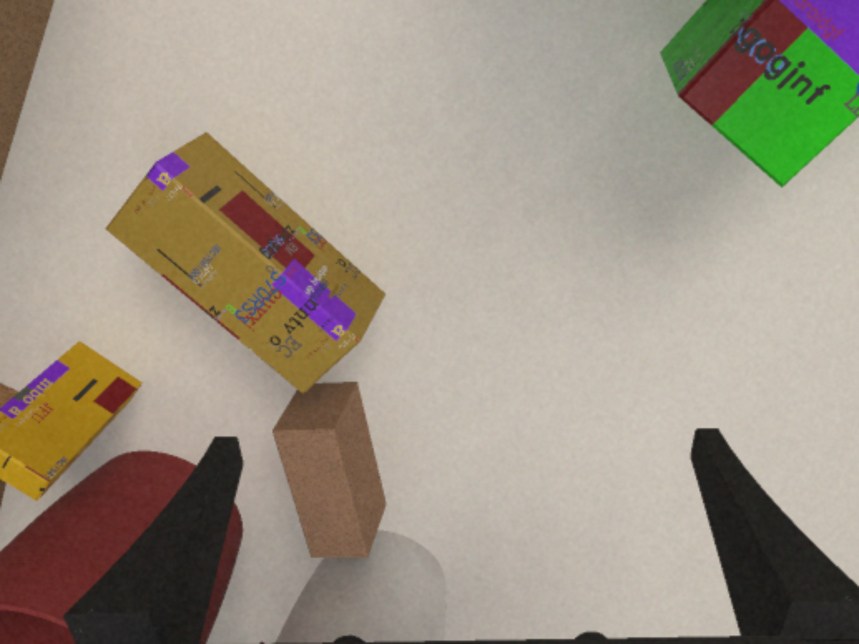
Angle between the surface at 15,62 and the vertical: 0 deg
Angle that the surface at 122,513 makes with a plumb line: 5 deg
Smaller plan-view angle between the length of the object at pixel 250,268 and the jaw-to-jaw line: 45 deg
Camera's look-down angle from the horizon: 59 deg
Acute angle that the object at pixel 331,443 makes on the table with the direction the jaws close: 83 deg
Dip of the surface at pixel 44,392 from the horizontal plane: 90 deg
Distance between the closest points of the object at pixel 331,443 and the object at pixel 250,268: 0.016m
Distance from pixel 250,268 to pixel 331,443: 0.066m
